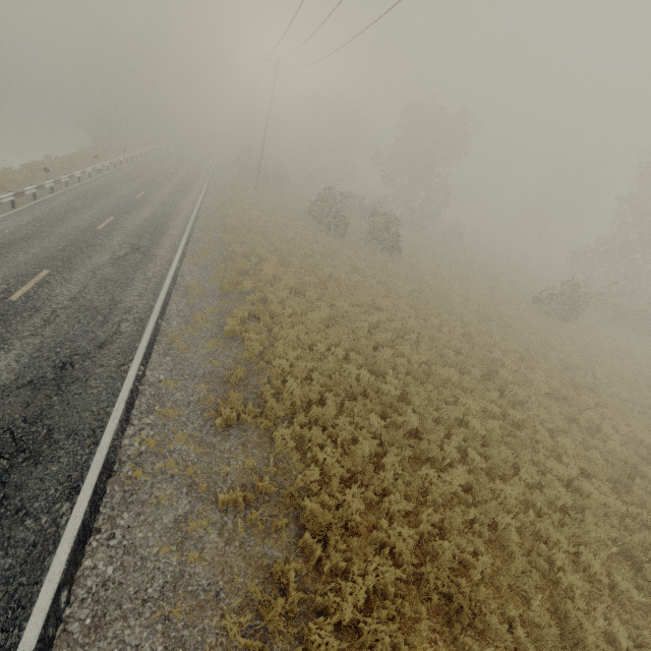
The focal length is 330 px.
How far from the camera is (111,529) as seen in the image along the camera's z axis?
5.29 m

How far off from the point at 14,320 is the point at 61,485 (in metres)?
5.55

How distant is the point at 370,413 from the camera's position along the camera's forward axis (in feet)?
28.9

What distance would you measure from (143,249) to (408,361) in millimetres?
12543

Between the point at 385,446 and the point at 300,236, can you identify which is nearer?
the point at 385,446

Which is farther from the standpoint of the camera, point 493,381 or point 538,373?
point 538,373

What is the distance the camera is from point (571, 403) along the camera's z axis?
12.3 metres

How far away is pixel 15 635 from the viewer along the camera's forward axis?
13.0 feet

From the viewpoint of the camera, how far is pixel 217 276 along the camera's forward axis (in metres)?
14.8

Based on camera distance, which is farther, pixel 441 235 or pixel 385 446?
pixel 441 235

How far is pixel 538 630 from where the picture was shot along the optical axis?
5.56 m

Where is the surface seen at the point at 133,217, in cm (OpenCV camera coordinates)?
(-1061, -600, 1802)

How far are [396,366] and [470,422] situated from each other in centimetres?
339

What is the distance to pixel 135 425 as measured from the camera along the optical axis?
23.1 feet

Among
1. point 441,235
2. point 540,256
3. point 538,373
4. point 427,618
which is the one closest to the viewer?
point 427,618

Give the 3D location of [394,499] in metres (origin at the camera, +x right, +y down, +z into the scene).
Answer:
(1.48, 3.76, 7.01)

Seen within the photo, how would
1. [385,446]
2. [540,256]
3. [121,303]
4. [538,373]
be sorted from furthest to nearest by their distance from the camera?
[540,256] > [538,373] > [121,303] > [385,446]

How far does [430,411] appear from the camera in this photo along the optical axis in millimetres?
9883

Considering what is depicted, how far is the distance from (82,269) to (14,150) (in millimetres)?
27800
